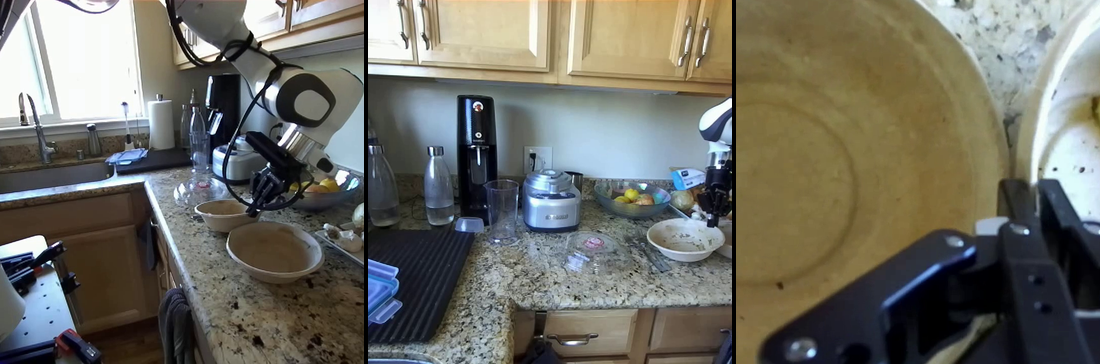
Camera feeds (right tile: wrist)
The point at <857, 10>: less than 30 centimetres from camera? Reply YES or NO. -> YES
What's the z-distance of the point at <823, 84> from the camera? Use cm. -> I'd say 23.0 centimetres.
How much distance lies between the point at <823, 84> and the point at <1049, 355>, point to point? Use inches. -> Around 7.3 inches, point to point.
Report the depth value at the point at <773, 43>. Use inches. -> Its depth is about 8.5 inches.
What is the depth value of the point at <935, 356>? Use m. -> The point at <935, 356> sits about 0.115 metres away.
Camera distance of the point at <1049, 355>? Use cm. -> I'd say 7.3 centimetres.
